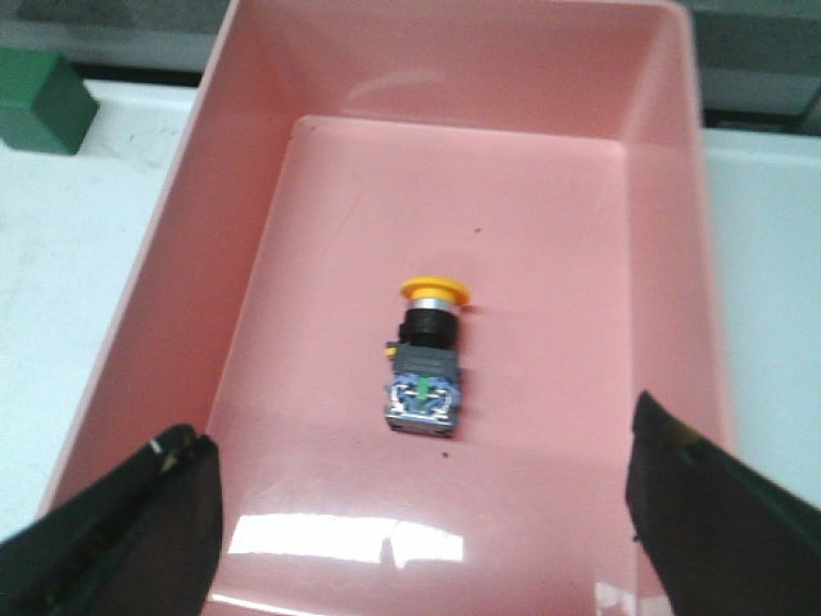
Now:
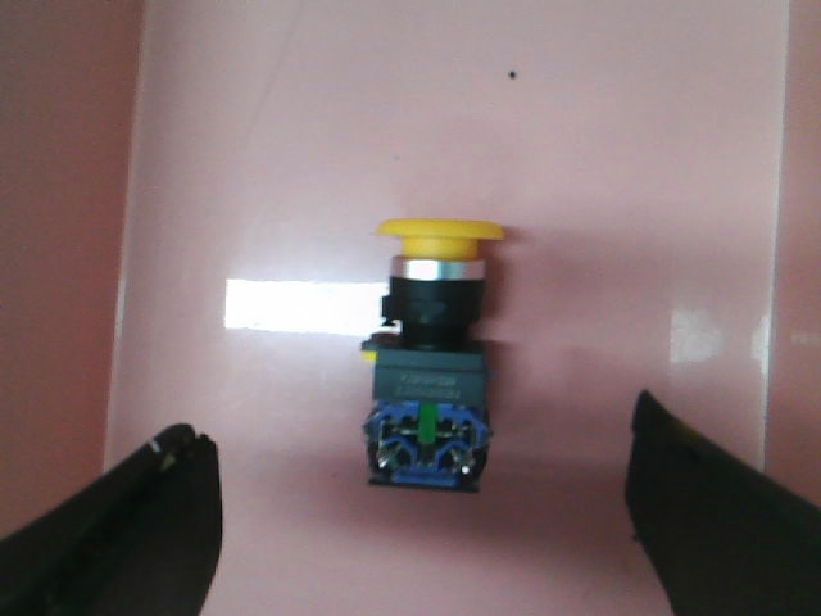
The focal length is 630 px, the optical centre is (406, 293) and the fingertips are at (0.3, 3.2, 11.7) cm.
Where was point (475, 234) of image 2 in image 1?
[456, 287]
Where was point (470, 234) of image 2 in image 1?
[453, 286]
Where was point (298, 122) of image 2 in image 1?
[356, 244]
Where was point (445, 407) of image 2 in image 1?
[433, 379]
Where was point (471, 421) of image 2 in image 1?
[448, 388]
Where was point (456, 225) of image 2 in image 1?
[446, 280]
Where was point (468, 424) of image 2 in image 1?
[446, 389]
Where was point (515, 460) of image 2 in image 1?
[475, 437]
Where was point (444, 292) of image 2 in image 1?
[437, 315]
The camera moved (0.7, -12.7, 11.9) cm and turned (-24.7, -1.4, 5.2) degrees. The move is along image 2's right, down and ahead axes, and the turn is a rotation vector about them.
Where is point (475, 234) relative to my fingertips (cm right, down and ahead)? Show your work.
Same point in image 1: (456, 287)
Lens distortion: small
With the camera's turn undone = (456, 287) rotated by (24.7, 1.4, -5.2) degrees = (464, -10)
Disparity in y = -10 - 234 = -244 px
Pixels from centre = -10 - 293 = -303 px
Depth = (focal length * move down - pixels from centre * move ahead) / disparity = (630 * (-12.7) - (-303) * 11.9) / (-244) = (-8001 - (-3605.7)) / (-244) = -4395.3 / (-244) = 18.0 cm
Right of the camera = (x - centre x) * depth / focal length = (475 - 406) * 18.0 / 630 = 2.0 cm
Down from the camera = (y - centre y) * depth / focal length = (234 - 293) * 18.0 / 630 = -1.7 cm
From the fingertips = (right, down, depth) - fingertips = (2.0, -1.7, 18.0) - (0.3, 3.2, 11.7) = (1.7, -4.9, 6.3) cm
Between the fingers? no
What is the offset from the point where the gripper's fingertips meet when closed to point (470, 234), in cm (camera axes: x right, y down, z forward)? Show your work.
Same point in image 1: (453, 286)
Lens distortion: small
With the camera's turn undone = (453, 286) rotated by (24.7, 1.4, -5.2) degrees = (460, -11)
Disparity in y = -11 - 234 = -245 px
Pixels from centre = -11 - 293 = -304 px
Depth = (focal length * move down - pixels from centre * move ahead) / disparity = (630 * (-12.7) - (-304) * 11.9) / (-245) = (-8001 - (-3617.6)) / (-245) = -4383.4 / (-245) = 17.9 cm
Right of the camera = (x - centre x) * depth / focal length = (470 - 406) * 17.9 / 630 = 1.8 cm
Down from the camera = (y - centre y) * depth / focal length = (234 - 293) * 17.9 / 630 = -1.7 cm
From the fingertips = (right, down, depth) - fingertips = (1.8, -1.7, 17.9) - (0.3, 3.2, 11.7) = (1.5, -4.9, 6.2) cm
Between the fingers? no
